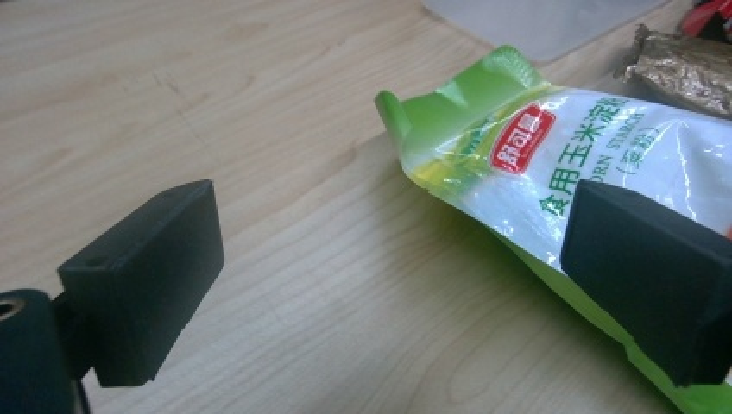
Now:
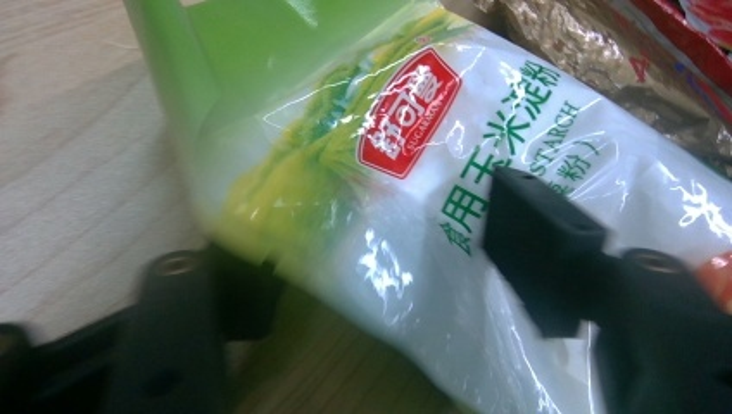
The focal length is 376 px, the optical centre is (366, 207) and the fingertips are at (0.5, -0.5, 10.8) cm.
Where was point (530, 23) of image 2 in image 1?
[668, 83]
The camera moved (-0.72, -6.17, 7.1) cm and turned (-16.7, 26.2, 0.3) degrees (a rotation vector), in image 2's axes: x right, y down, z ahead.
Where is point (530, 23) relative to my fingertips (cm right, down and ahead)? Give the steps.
Same point in image 1: (668, 83)
Lens distortion: small
Without the rotation = (668, 83) rotated by (16.7, -26.2, -0.3) degrees = (469, -12)
Parallax in x = 469 - 530 = -61 px
Pixels from centre = 469 - 366 = 103 px
Depth = (focal length * move right - pixels from centre * move ahead) / parallax = (376 * (-0.72) - 103 * 7.1) / (-61) = (-270.72 - 731.3) / (-61) = -1002.02 / (-61) = 16.4 cm
Right of the camera: about 7.3 cm
Down from the camera: about -8.1 cm
Offset = (right, down, depth) - fingertips = (7.3, -8.1, 16.4) - (0.5, -0.5, 10.8) = (6.8, -7.6, 5.6) cm
Between the fingers? no
